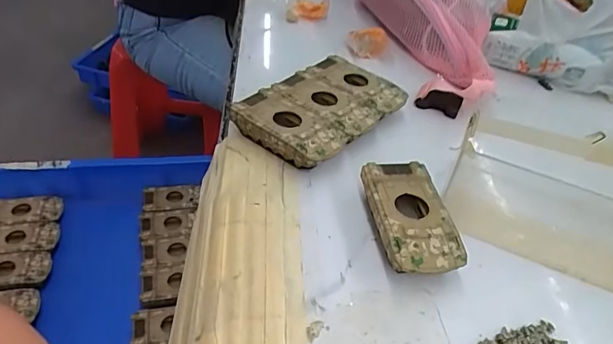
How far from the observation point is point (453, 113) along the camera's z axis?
44.9 cm

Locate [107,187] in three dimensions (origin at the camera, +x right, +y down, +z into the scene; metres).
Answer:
(-0.304, 0.024, 0.699)

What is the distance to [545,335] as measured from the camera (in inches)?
11.06

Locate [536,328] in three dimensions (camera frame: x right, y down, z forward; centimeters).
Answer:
(14.3, 9.8, 28.4)

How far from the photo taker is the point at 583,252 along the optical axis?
1.199 feet

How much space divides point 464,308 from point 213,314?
15.7cm

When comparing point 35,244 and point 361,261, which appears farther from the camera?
point 35,244

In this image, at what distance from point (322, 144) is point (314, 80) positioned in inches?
3.56

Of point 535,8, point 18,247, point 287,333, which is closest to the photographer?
point 287,333

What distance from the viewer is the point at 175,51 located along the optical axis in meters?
0.88

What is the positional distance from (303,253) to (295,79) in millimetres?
184

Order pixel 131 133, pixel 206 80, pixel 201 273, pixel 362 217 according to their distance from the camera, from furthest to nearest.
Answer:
pixel 131 133
pixel 206 80
pixel 362 217
pixel 201 273

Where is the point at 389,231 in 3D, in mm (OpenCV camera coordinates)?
(55, 40, 305)

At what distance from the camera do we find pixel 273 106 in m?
0.39

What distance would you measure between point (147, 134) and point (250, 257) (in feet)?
4.54

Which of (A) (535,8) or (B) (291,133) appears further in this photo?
(A) (535,8)

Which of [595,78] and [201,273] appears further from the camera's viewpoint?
[595,78]

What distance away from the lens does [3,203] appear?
2.163 feet

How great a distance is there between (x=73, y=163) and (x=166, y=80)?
13.00 inches

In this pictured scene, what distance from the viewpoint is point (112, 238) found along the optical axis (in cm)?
64.1

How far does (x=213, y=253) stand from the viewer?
299mm

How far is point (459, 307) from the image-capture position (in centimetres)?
29.0

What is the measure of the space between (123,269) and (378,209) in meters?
0.41
